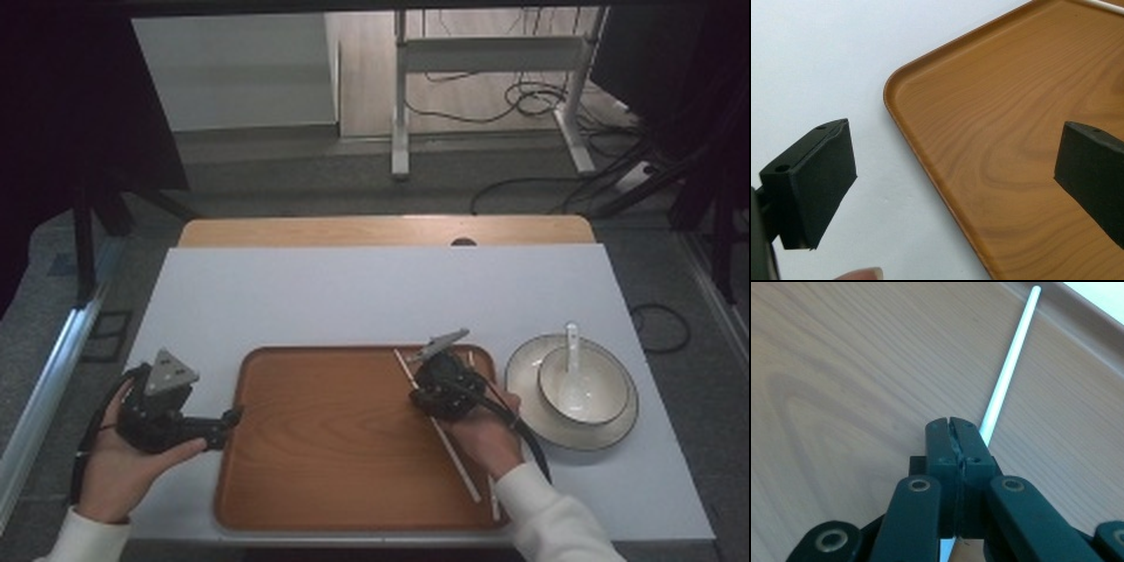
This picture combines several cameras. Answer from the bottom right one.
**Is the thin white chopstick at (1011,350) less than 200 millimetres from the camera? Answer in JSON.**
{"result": true}

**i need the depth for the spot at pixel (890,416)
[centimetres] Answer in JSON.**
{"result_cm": 12.0}

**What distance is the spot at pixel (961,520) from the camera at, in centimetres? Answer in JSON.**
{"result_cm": 7.8}

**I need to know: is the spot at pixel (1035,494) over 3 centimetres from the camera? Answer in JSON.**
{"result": true}

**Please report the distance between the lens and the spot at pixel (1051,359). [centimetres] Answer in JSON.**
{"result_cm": 12.8}

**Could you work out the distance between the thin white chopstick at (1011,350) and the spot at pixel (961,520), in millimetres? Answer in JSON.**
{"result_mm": 84}

